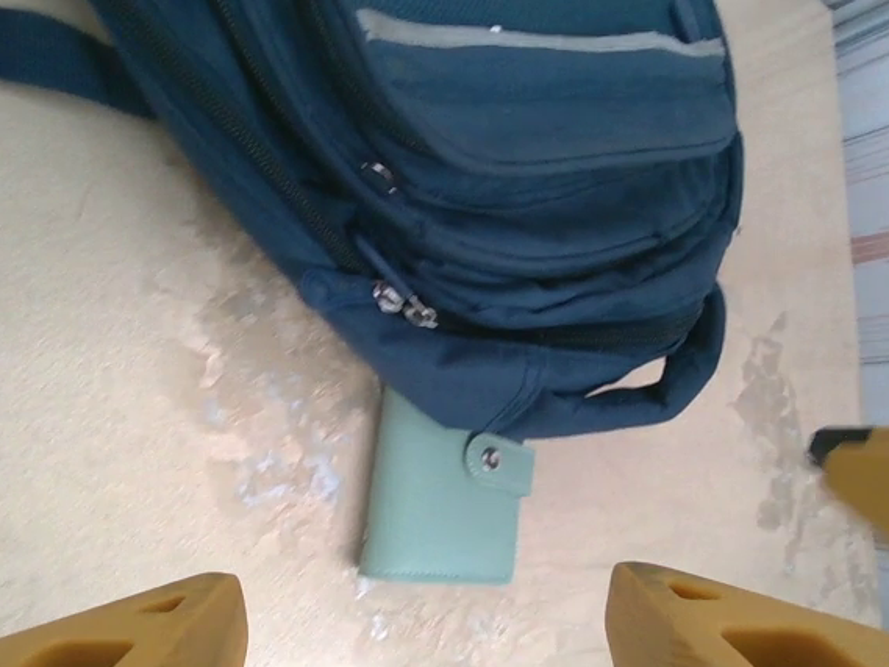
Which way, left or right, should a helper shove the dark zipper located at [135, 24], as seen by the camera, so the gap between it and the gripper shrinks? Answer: Right
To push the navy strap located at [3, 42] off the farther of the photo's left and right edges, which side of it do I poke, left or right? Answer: Left
